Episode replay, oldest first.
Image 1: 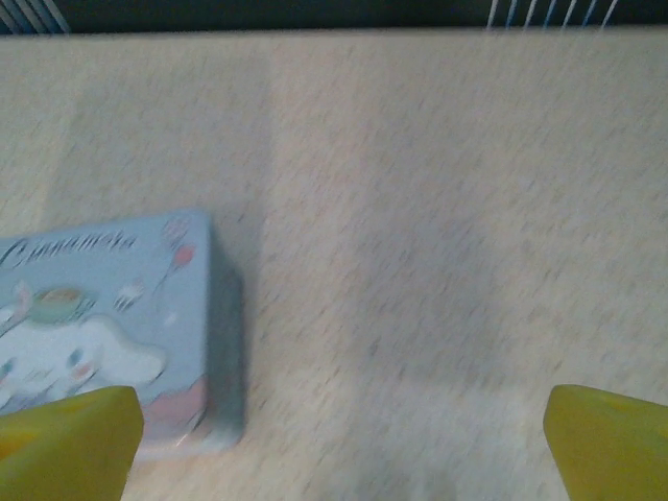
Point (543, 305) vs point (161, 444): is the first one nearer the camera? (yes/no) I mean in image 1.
no
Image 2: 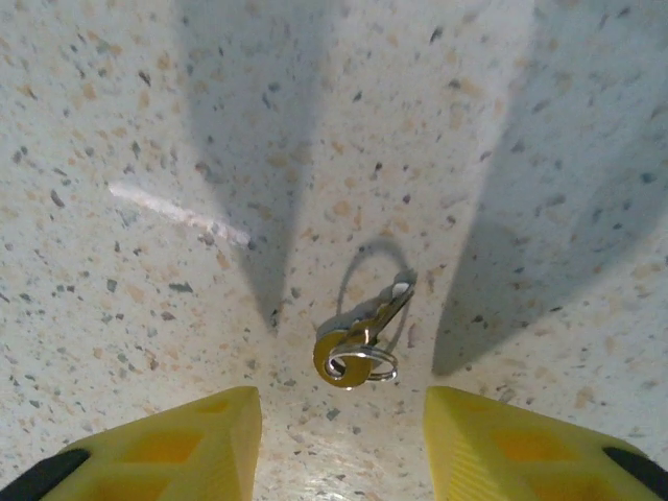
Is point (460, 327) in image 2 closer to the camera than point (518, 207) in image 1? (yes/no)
yes
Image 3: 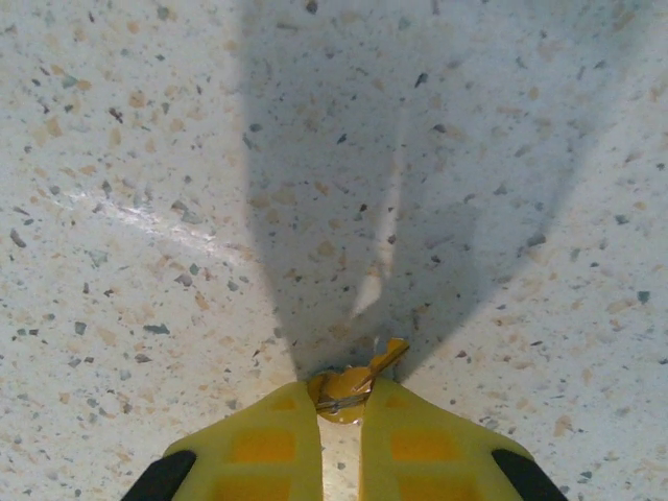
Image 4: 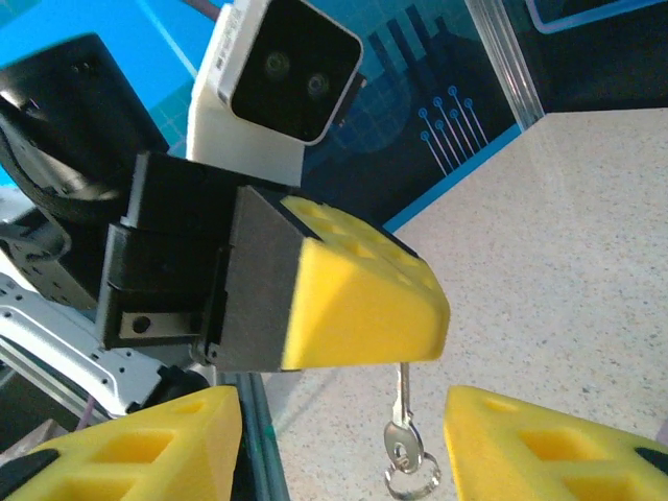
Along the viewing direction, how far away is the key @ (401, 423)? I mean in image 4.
roughly 106 mm
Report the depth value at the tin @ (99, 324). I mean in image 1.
roughly 209 mm
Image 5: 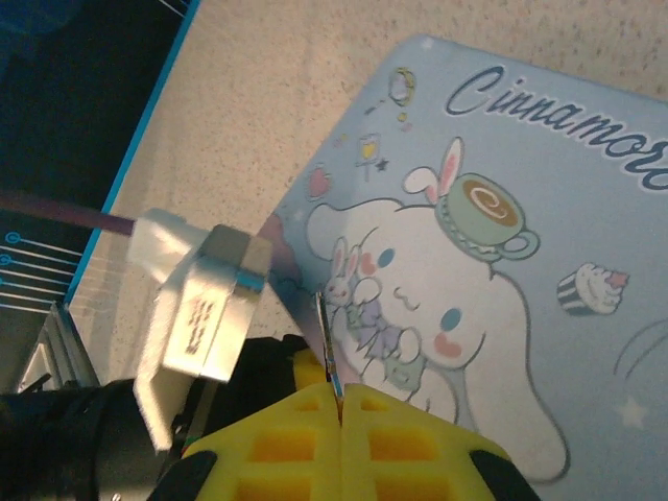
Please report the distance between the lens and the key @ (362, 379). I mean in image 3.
roughly 89 mm
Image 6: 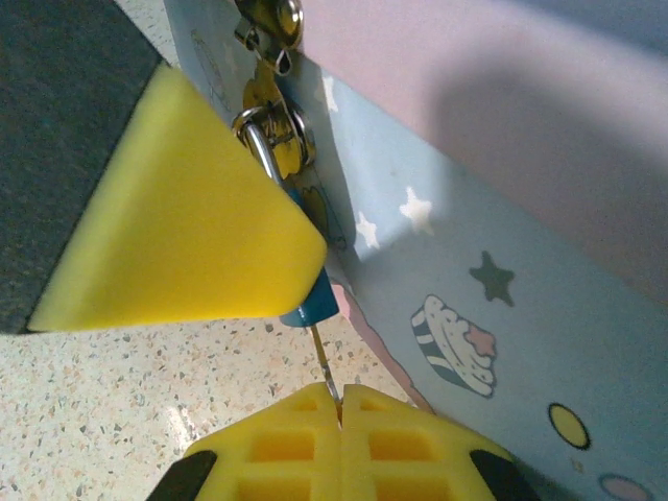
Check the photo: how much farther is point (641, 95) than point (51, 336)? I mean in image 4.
roughly 227 mm
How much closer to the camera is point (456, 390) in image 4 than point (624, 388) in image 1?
154 mm
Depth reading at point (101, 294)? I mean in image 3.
roughly 89 mm
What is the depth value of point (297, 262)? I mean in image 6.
roughly 68 mm
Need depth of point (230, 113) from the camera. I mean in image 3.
roughly 75 mm
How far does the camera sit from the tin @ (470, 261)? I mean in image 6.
roughly 49 mm
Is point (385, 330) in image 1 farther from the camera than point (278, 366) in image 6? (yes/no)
yes
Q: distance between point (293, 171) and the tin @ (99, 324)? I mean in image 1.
roughly 195 mm
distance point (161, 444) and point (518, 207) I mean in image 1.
roughly 280 mm
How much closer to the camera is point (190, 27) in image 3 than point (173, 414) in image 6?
91 mm
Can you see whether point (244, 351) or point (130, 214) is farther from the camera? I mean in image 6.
point (244, 351)
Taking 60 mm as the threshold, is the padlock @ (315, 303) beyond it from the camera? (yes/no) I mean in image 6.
yes
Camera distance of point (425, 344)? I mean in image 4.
roughly 100 mm
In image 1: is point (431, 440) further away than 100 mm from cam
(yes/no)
yes
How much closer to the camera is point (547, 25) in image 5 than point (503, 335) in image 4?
207 mm
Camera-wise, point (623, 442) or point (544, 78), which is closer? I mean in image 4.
point (623, 442)
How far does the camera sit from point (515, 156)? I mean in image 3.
roughly 74 mm
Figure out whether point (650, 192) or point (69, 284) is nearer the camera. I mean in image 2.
point (650, 192)
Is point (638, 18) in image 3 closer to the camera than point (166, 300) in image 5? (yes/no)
yes
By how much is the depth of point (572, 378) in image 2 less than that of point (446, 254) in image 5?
48 mm
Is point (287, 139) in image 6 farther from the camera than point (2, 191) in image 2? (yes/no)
no
